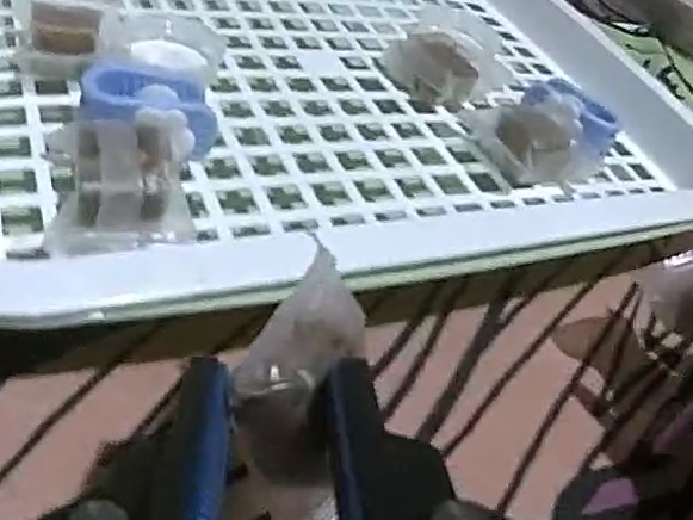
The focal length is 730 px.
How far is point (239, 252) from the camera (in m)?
0.163
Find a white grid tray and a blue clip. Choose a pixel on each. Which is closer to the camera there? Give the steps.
White grid tray: at (323, 150), depth ~ 24.6 cm
Blue clip: at (118, 91), depth ~ 21.8 cm
Comparison: 21.8 < 24.6
Closer: blue clip
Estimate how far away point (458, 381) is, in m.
0.197
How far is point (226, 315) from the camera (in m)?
0.197
